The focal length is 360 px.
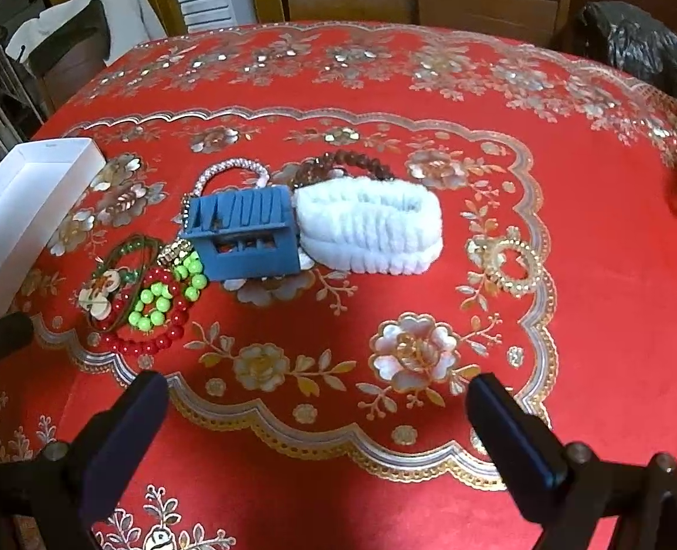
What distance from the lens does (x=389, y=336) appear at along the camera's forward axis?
0.195 metres

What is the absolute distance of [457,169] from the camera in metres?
0.261

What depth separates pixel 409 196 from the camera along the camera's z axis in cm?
18.8

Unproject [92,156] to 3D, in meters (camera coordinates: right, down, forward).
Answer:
(-0.245, -0.119, 0.285)

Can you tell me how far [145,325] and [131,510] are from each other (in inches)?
4.56

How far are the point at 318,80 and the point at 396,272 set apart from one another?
26.0 cm

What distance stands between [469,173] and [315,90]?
7.31 inches

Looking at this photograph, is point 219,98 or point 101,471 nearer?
point 101,471

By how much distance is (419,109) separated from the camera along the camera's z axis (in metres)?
0.307

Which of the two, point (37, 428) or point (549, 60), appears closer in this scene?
point (37, 428)

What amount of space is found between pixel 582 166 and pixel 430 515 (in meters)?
0.302

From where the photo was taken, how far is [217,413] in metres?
0.176

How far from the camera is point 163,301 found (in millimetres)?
202

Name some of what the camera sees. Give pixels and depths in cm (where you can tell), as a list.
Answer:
- red beads (146,347): 19.5 cm
- knitted band (372,228)
- blue house (246,240)
- box (9,223): 27.4 cm

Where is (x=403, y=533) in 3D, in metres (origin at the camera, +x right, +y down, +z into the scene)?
(0.033, 0.125, 0.139)

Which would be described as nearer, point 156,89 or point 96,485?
point 96,485

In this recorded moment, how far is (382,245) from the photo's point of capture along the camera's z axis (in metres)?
0.191

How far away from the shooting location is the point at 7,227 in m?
0.271
